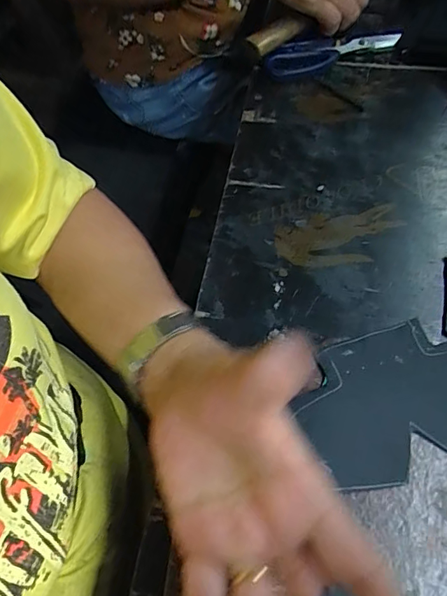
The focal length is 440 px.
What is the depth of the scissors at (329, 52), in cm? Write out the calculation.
Opposite edges: (262, 65), (401, 36)
Actual size parallel to the image plane ~ 15.3 cm
Size in the image = sqrt((401 - 262)**2 + (65 - 36)**2) = 142 px
Depth = focal length * actual size / size in the image = 440 * 15.3 / 142 = 47.4 cm
